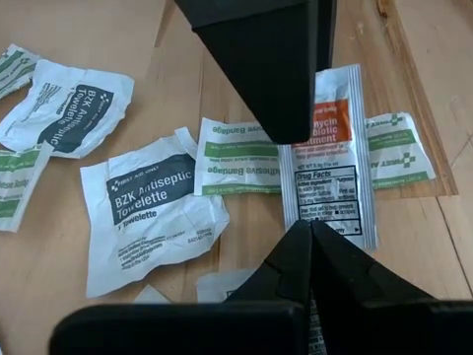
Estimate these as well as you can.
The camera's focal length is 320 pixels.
the small white packet at (x=236, y=162) real width: 3.1 cm
